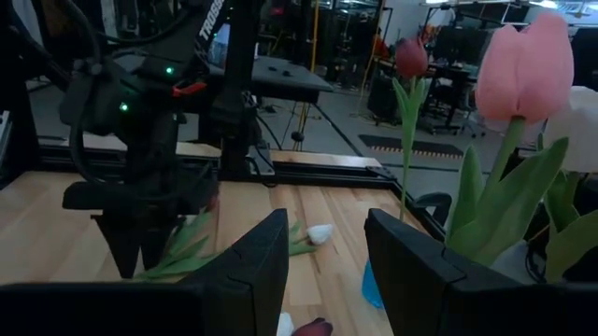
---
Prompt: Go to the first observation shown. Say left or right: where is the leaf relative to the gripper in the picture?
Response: right

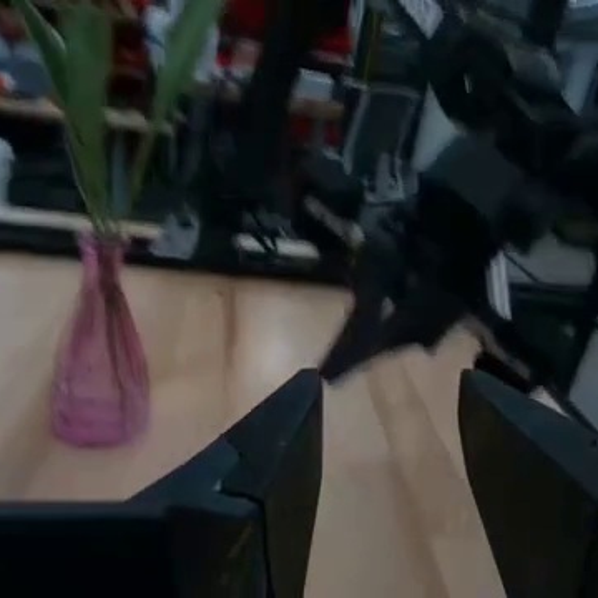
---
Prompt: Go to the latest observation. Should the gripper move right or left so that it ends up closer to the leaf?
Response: left

